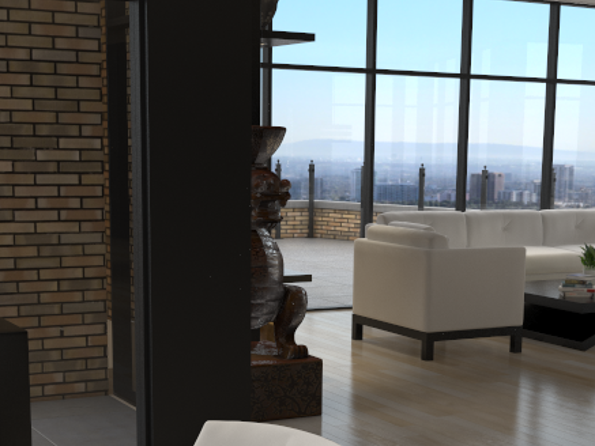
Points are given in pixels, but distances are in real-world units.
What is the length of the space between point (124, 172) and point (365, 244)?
139 inches

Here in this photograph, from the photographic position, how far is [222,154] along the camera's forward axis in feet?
17.9

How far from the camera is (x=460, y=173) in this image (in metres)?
11.0

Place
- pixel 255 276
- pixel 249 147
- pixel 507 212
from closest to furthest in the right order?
1. pixel 249 147
2. pixel 255 276
3. pixel 507 212

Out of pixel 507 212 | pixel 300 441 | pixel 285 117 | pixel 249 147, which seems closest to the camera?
pixel 300 441

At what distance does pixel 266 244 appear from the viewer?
629cm

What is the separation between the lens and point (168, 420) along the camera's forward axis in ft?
17.8

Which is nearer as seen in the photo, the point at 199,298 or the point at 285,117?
the point at 199,298

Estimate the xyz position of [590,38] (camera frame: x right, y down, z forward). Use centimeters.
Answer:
(278, -173, 1160)

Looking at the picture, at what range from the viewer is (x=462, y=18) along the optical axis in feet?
35.8

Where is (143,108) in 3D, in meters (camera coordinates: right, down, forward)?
(-0.66, -0.49, 5.33)

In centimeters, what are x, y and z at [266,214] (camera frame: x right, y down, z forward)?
(-16, -4, 621)

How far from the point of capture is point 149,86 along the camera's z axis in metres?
5.28

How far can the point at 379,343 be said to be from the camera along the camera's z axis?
869 cm

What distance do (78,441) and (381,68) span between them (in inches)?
234

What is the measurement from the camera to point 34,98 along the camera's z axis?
516 cm

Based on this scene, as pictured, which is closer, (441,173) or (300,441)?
(300,441)

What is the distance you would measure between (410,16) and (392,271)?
3.15 metres

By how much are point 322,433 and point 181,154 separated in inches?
62.4

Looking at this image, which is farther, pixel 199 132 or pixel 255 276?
pixel 255 276

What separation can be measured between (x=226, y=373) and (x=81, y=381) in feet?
2.18

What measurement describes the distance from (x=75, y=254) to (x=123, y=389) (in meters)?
0.65

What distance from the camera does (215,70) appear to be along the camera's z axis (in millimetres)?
5421
